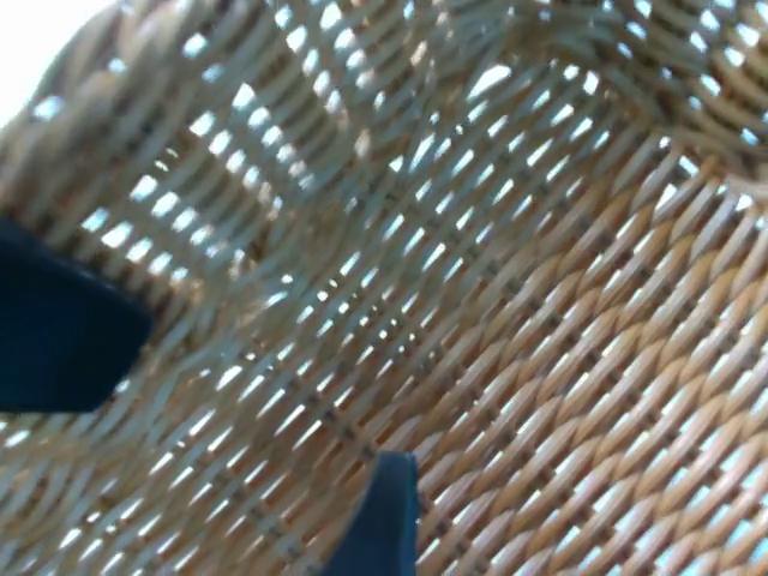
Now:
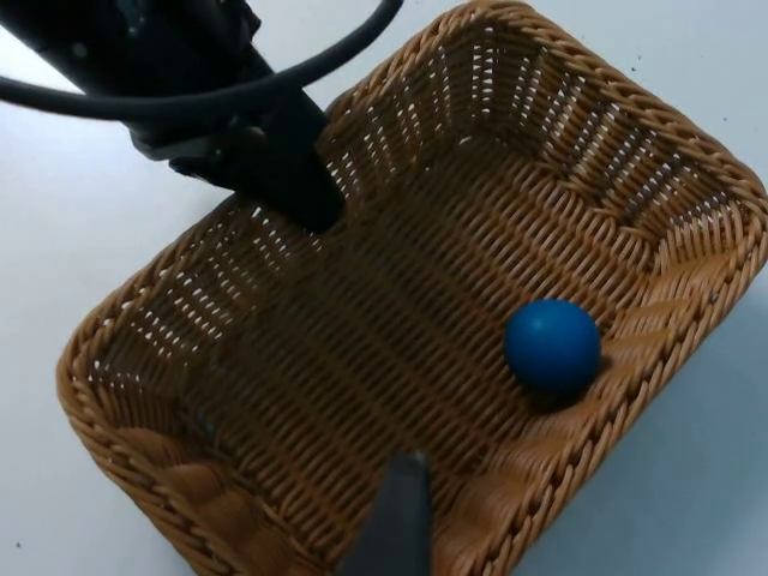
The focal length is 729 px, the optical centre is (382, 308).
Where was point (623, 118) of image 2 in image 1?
out of view
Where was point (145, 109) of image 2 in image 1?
moved
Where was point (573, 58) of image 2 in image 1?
out of view
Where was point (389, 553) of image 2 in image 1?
on the gripper
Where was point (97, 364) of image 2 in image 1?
out of view
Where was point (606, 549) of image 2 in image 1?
out of view
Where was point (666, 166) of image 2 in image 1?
out of view
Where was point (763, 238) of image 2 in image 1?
out of view
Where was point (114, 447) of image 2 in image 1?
out of view
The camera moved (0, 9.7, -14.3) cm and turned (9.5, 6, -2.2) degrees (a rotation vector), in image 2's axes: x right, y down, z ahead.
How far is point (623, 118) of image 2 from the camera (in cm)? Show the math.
Same point in image 1: out of view, so can't triangulate
Depth by eye ≈ 37.1 cm
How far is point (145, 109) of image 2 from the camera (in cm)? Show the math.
Same point in image 1: it moved, so can't triangulate
Depth by eye ≈ 24.9 cm
